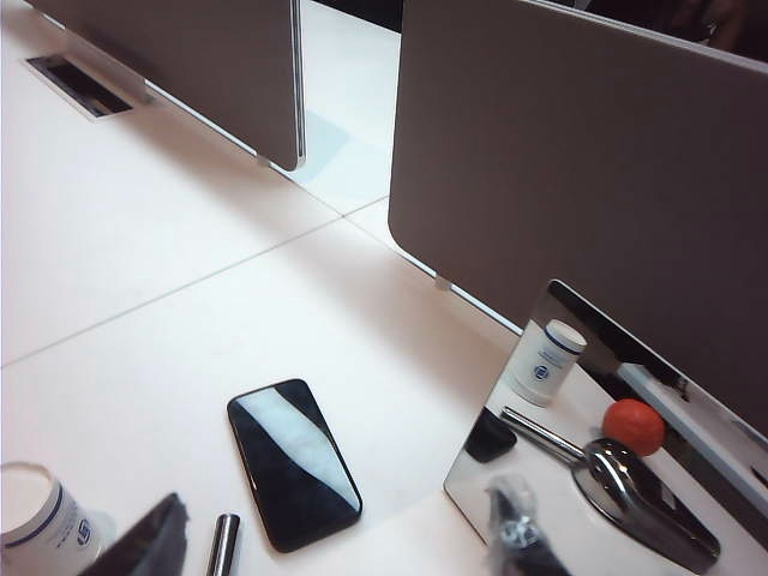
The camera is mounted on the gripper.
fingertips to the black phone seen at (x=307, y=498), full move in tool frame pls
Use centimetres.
6.6 cm to the left, 31.3 cm down, 23.7 cm forward

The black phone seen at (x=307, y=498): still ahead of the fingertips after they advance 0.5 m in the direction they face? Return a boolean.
false

